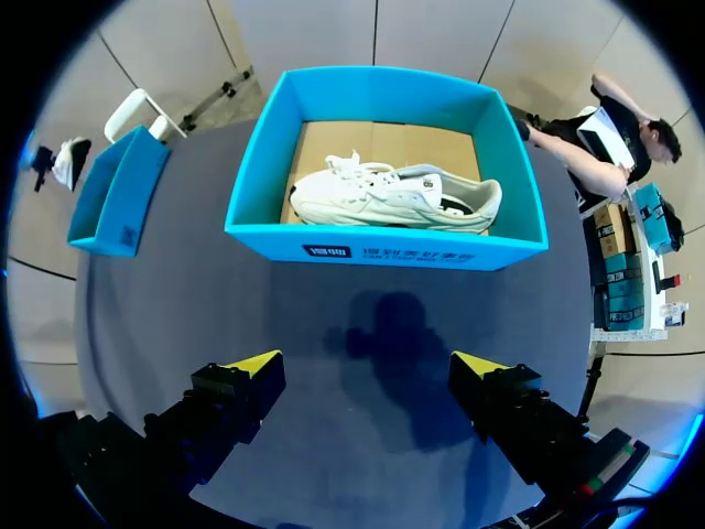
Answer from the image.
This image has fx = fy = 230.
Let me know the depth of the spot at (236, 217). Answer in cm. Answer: 22.2 centimeters
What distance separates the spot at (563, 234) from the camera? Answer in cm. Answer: 37.2 centimeters
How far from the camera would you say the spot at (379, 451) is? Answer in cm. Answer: 29.5 centimeters
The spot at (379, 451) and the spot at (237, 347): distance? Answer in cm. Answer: 28.8 centimeters
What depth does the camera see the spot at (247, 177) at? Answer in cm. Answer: 23.2 centimeters
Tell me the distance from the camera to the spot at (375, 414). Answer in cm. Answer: 30.8 centimeters
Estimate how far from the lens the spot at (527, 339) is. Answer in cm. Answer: 33.1 centimeters
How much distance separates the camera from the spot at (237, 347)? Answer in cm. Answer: 32.2 centimeters
